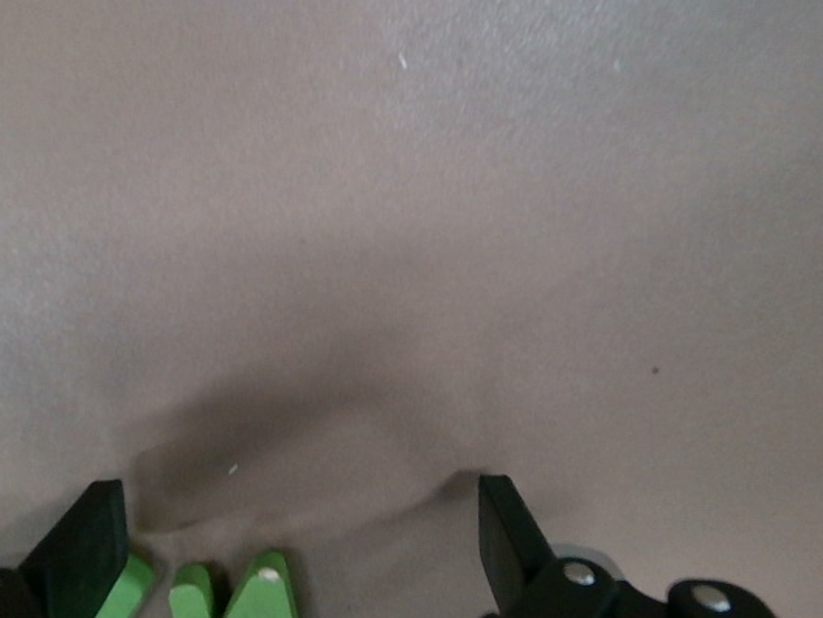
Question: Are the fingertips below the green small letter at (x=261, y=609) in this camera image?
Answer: no

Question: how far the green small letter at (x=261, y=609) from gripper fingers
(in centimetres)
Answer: 3.1

